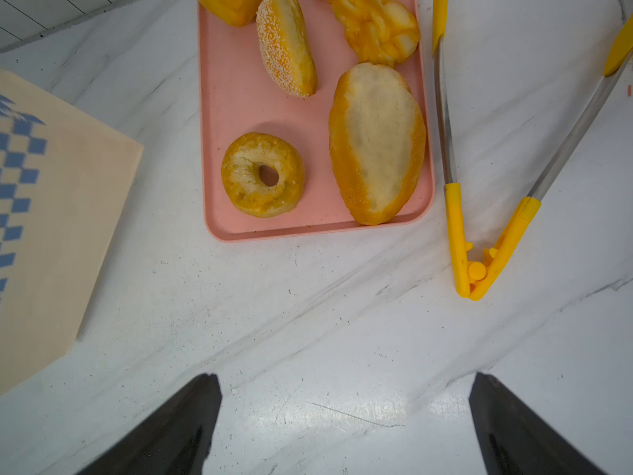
fingertip distance (the braided loaf at [376, 31])	0.32 metres
fingertip distance (the pink tray at [238, 123])	0.33 metres
fingertip distance (the seeded roll at [285, 49])	0.29 metres
fingertip distance (the big oval bun at [376, 144])	0.19 metres
